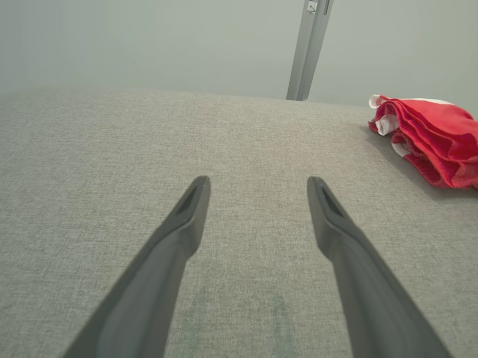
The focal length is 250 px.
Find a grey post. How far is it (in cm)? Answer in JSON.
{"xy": [308, 49], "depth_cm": 62.3}
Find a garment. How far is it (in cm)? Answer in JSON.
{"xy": [463, 149], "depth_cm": 20.9}
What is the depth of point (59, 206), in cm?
17.8
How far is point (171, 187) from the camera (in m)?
0.204
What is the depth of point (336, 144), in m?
0.283
